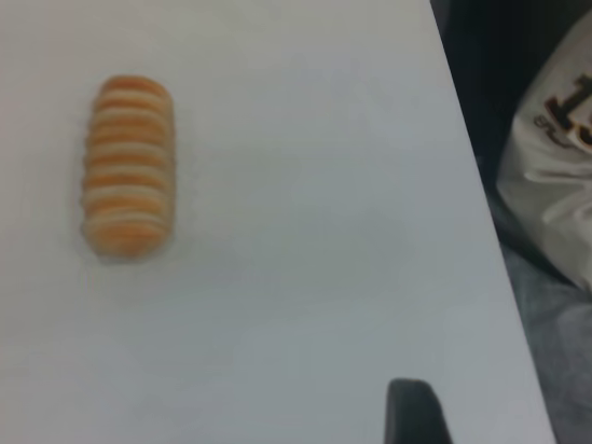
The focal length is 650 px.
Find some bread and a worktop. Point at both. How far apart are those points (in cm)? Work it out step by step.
Bread: pixel (128, 164), depth ≈ 45.8 cm
Worktop: pixel (292, 271), depth ≈ 48.7 cm
Gap across the image ≈ 13.7 cm
Depth gap = 48.7 - 45.8 = 2.9 cm
Total distance = √(gap across the image² + depth gap²) = √(13.7² + 2.9²) = 14.0 cm
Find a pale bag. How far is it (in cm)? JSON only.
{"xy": [573, 162], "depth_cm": 66.2}
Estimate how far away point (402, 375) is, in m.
0.47
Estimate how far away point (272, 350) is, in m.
0.46
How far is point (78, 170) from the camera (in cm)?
49.7
